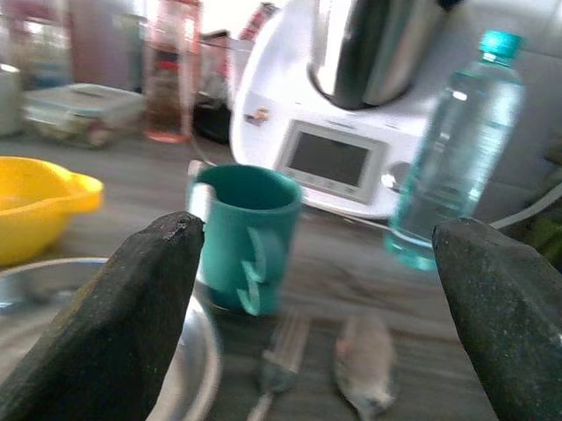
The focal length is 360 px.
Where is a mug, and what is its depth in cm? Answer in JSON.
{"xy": [250, 233], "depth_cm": 21.8}
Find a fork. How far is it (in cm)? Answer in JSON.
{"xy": [283, 354], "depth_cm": 23.5}
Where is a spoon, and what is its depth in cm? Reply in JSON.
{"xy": [365, 363], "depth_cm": 22.7}
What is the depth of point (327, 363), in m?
0.237
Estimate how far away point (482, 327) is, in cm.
7.6
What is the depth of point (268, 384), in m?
0.213
